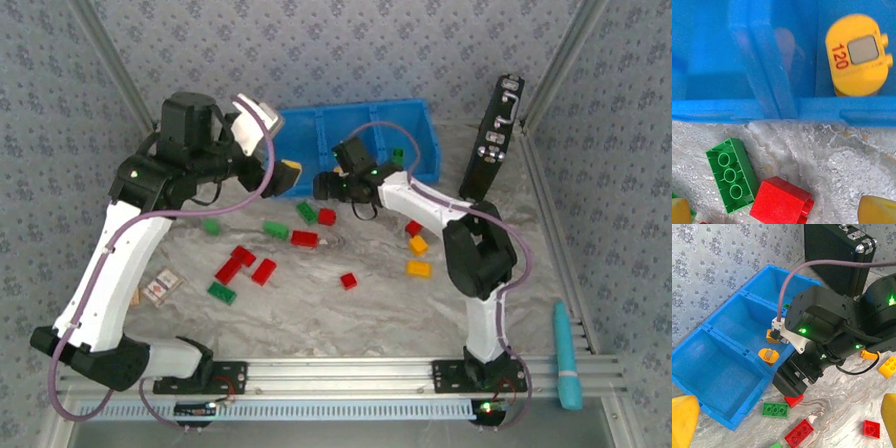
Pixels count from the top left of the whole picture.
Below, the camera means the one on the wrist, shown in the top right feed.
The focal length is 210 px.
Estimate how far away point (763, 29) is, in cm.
9.5
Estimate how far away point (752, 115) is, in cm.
15.4
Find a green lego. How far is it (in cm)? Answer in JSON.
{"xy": [731, 174], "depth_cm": 20.1}
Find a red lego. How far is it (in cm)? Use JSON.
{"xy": [781, 206], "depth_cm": 16.4}
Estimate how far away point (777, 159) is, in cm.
20.2
